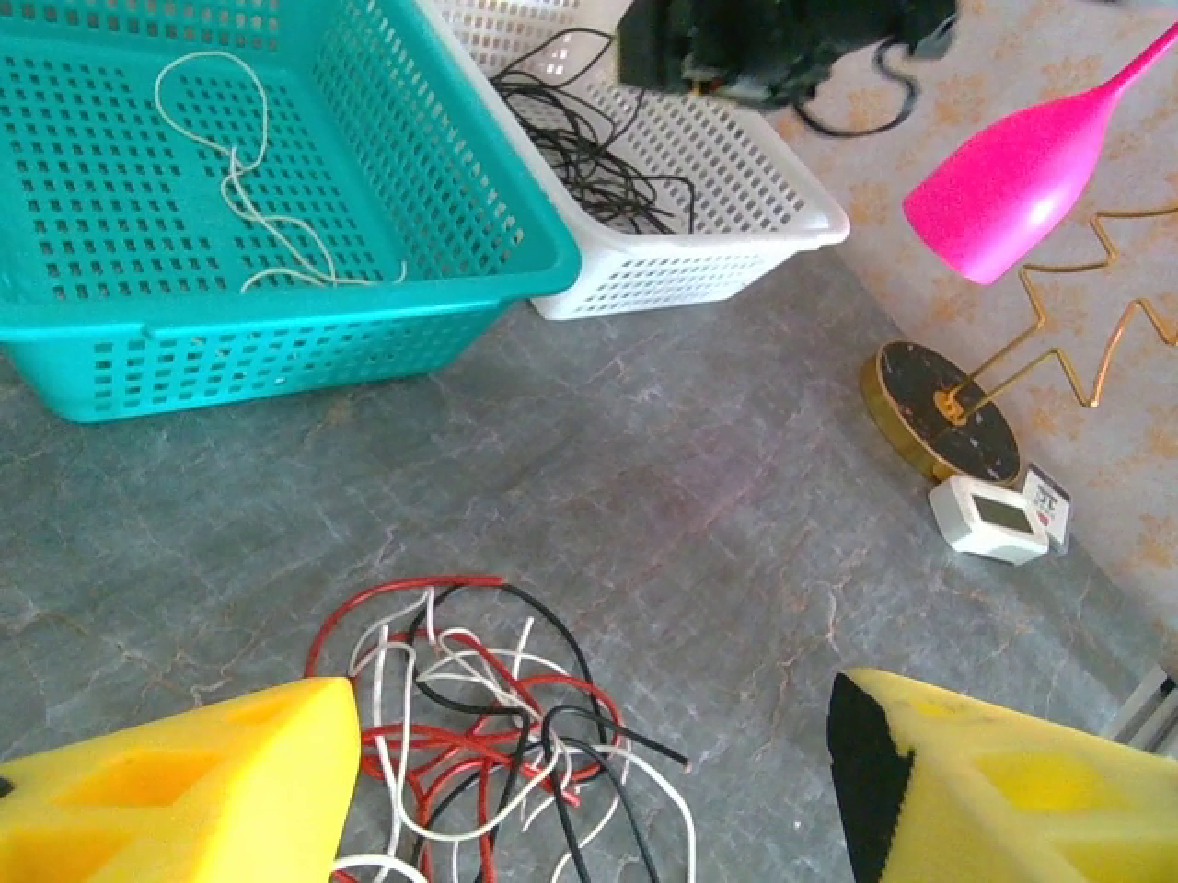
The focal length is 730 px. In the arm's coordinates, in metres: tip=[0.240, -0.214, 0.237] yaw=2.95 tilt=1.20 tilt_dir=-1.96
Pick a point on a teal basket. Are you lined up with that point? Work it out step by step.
Teal basket: pixel (129, 321)
Going straight down, the gripper lands: below the picture
Offset right in the picture ≈ -0.109 m
Offset up in the picture ≈ 0.147 m
Picture right, in the arm's axes = (cos(yaw), sin(yaw)) = (cos(2.95), sin(2.95)) = (-0.982, 0.190)
Picture up, in the arm's axes = (-sin(yaw), cos(yaw)) = (-0.190, -0.982)
Move = offset right × picture right + offset up × picture up = -0.109 × (-0.982, 0.190) + 0.147 × (-0.190, -0.982) = (0.079, -0.165) m
New position = tip + move = (0.240, -0.214) + (0.079, -0.165) = (0.319, -0.379) m
Length of the move = √(0.079² + (-0.165)²) = 0.183 m
Lined up (within 0.02 m)? 0.183 ≥ 0.02, so no
